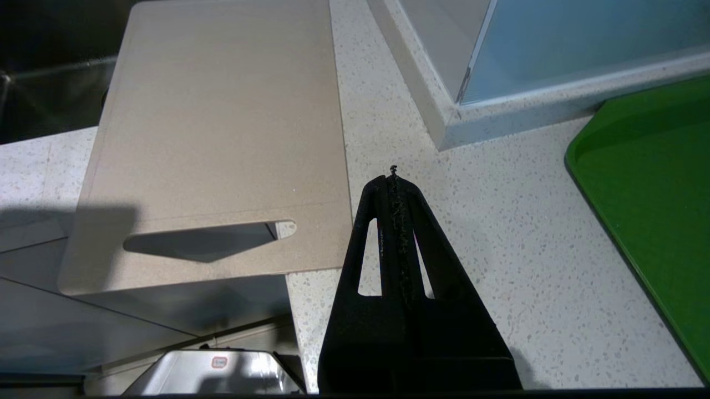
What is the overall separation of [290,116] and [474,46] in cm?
19.6

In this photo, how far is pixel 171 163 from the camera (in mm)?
357

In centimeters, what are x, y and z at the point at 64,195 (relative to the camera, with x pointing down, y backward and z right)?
(-0.5, -35.5, -29.0)

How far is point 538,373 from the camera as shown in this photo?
0.821 feet

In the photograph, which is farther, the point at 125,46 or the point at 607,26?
the point at 125,46

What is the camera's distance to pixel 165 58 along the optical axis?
0.431 metres

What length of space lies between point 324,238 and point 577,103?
11.09 inches

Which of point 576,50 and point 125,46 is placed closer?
point 576,50

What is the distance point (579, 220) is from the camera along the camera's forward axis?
31.3 cm

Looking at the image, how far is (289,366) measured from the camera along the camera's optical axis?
2.803 feet

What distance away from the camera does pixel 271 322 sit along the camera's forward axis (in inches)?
43.20

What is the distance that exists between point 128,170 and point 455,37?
333 millimetres

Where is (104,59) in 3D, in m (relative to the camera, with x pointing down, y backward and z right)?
(-0.278, -0.693, -0.490)

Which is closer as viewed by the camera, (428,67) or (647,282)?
(647,282)

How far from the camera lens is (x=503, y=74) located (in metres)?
0.308

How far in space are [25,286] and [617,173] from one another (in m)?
0.683

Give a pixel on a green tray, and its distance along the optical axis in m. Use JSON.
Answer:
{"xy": [654, 210], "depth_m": 0.320}

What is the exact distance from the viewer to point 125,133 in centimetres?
38.0
